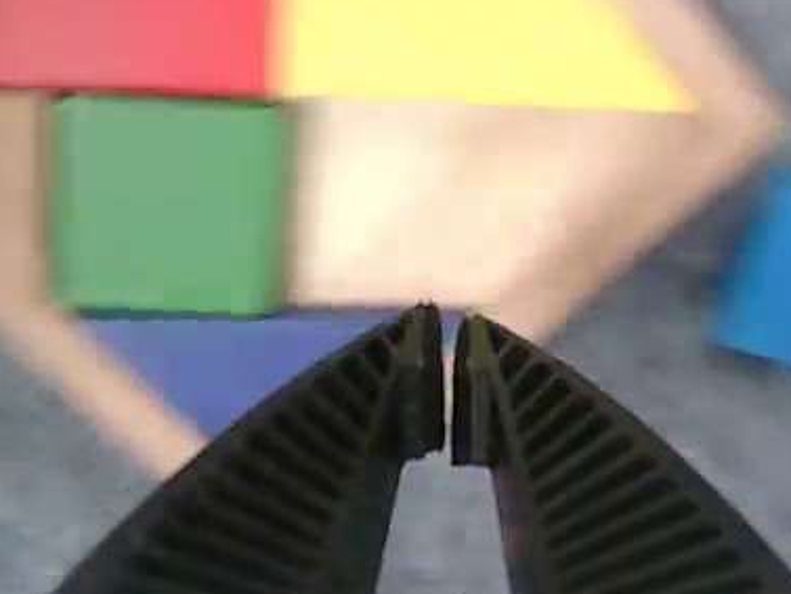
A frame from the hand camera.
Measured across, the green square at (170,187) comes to 3.8 centimeters.
